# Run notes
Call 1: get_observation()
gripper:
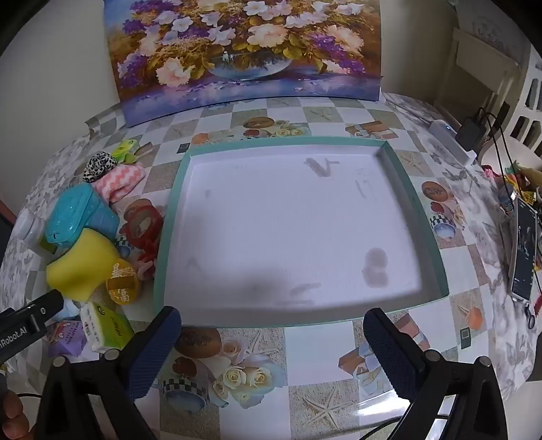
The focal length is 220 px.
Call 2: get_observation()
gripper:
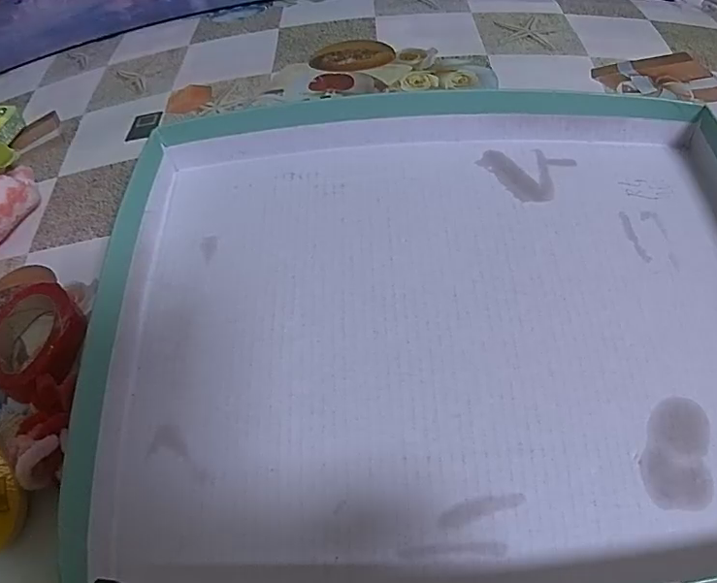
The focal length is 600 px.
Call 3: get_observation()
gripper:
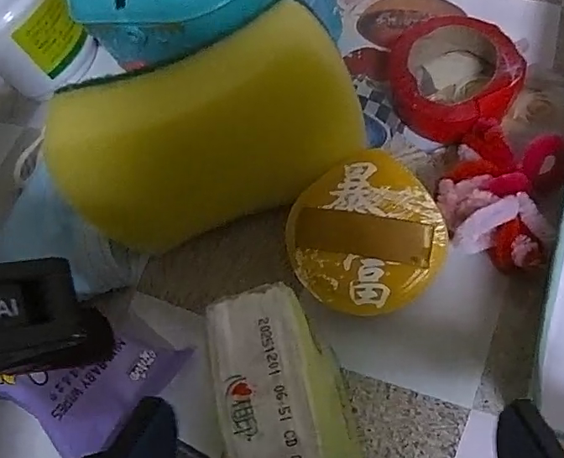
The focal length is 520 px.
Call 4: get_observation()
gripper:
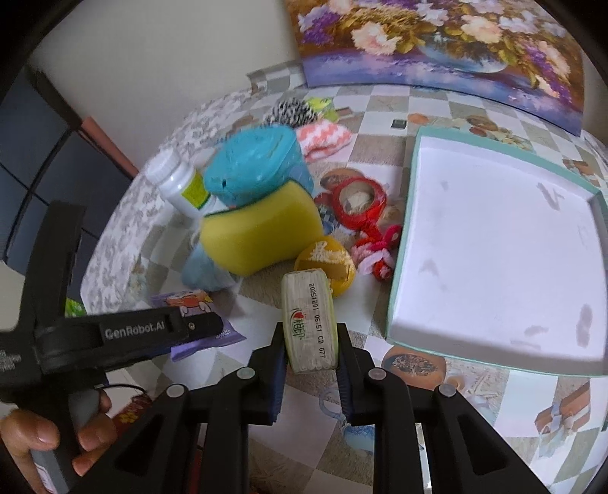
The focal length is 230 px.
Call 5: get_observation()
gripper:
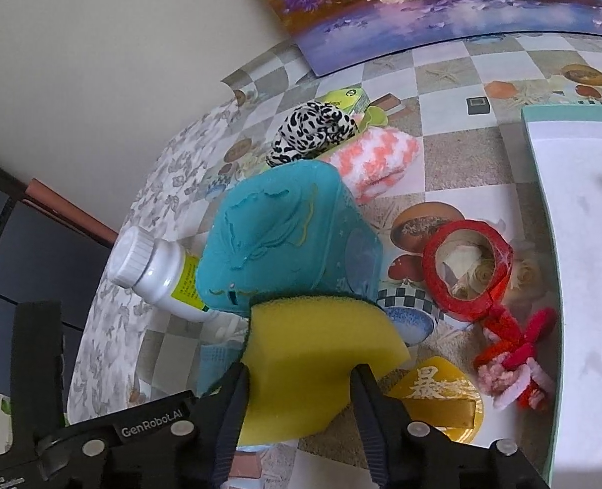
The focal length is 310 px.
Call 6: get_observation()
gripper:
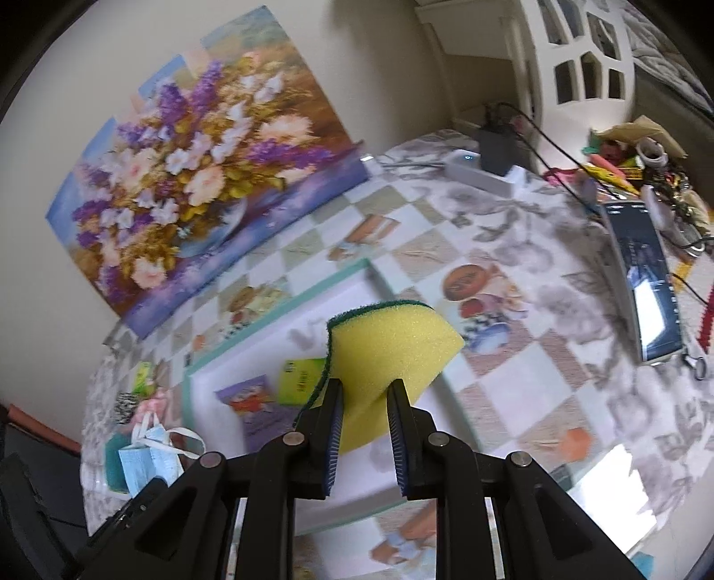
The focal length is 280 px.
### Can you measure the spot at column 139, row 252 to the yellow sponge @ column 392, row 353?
Around 517 mm

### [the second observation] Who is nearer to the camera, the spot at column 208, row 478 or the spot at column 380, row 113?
The spot at column 208, row 478

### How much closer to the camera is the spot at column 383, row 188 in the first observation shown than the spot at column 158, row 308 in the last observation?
183 mm

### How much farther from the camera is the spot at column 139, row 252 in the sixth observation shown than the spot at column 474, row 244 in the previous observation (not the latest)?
210 mm

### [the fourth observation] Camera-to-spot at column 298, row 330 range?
Around 99 mm

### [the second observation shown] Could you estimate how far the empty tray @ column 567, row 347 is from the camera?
Around 226 mm

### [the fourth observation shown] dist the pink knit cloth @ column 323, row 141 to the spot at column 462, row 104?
Around 265 mm

